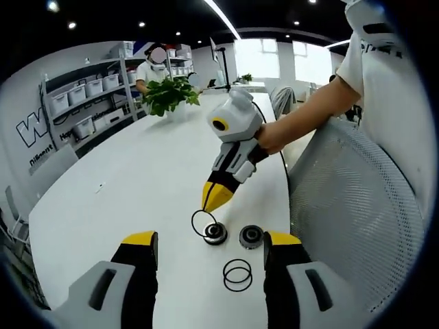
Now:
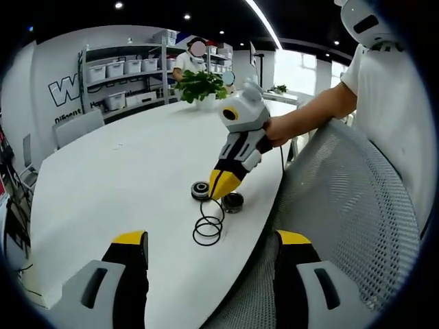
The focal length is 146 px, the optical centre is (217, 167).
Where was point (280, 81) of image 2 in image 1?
[243, 71]
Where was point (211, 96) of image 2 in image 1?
[182, 103]
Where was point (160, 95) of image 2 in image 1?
[127, 111]
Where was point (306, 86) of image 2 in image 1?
[271, 70]
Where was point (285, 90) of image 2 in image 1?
[250, 79]
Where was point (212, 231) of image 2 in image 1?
[240, 271]
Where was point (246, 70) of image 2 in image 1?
[209, 67]
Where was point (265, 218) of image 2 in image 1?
hidden
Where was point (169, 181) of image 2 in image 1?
[171, 224]
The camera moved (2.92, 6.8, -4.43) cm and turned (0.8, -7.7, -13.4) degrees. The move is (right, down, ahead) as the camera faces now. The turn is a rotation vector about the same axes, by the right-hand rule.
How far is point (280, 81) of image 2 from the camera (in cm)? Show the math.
Same point in image 1: (243, 71)
Lens distortion: too large to triangulate
Estimated depth ~ 421.8 cm
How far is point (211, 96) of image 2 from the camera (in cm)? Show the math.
Same point in image 1: (182, 103)
Lens distortion: too large to triangulate
Estimated depth ~ 90.5 cm
